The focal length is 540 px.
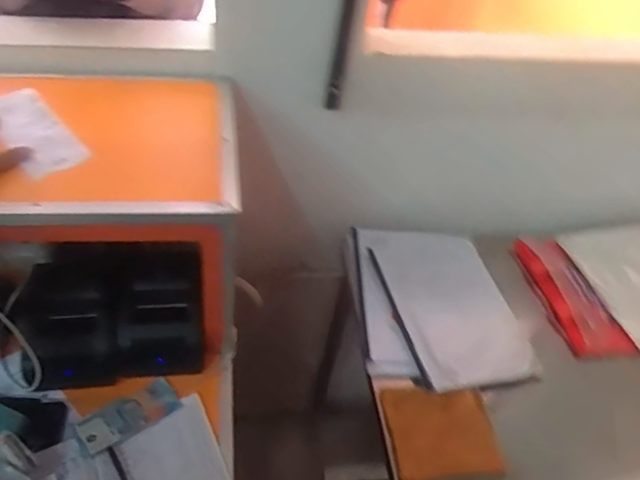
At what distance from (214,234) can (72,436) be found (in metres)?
0.34

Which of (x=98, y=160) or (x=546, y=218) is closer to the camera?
(x=98, y=160)

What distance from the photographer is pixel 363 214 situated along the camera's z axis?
109.7 cm

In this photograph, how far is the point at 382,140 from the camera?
1.00 meters

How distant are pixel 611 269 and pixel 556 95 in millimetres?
365

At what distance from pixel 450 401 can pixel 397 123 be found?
0.48 metres

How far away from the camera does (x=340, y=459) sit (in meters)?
1.78

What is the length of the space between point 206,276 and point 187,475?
264mm

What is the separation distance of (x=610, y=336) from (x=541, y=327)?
107 mm

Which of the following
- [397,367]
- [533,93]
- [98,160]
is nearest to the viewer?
[98,160]

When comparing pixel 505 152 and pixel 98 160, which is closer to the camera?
pixel 98 160

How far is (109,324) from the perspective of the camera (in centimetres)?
79.3

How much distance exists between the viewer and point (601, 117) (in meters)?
1.02

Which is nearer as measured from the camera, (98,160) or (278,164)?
(98,160)

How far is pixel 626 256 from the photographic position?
1.10 m

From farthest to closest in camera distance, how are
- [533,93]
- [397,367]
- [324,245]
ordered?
[324,245], [533,93], [397,367]

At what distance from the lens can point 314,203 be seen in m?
1.05

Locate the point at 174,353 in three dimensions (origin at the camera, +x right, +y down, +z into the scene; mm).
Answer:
(-222, 174, 812)

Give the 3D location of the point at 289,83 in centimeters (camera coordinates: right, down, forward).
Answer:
(-4.9, -24.5, 85.0)

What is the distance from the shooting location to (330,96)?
0.88 meters

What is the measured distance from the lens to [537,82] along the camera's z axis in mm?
979

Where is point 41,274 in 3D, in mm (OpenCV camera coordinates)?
(-433, 53, 811)

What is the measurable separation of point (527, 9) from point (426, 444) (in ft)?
5.77
